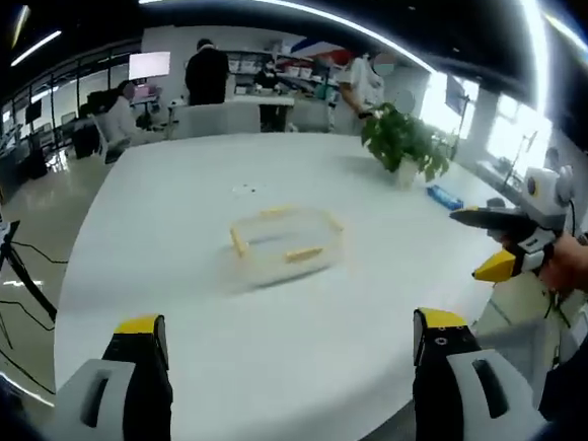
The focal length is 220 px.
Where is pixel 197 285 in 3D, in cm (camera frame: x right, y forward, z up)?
(-15.9, 31.8, -10.8)

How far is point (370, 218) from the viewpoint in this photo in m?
0.548

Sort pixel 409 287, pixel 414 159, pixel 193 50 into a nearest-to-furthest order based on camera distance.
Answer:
1. pixel 409 287
2. pixel 414 159
3. pixel 193 50

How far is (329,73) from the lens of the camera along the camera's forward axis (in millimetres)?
3793

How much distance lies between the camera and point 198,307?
287 mm

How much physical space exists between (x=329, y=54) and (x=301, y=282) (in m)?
6.329

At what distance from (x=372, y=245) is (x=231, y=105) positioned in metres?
0.975

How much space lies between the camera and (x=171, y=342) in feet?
0.756

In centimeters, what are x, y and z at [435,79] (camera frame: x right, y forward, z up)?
(384.6, 390.1, 375.4)

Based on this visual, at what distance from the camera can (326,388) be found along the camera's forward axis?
21.5 cm

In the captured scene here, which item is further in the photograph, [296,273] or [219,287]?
[296,273]

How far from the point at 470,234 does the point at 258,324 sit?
0.732 m

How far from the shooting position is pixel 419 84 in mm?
4298

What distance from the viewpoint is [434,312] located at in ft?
0.321

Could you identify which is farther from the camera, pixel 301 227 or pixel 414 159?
pixel 414 159

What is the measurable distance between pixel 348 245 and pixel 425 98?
617.5 cm

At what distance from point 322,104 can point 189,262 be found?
2.928 m

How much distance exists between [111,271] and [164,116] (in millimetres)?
4470

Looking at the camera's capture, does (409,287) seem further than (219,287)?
Yes

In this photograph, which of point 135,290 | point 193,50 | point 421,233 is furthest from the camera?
point 193,50

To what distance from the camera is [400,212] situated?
599 mm

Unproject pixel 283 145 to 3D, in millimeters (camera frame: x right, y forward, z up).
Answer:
(-49, 954, 347)

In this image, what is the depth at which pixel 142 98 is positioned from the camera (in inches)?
74.49
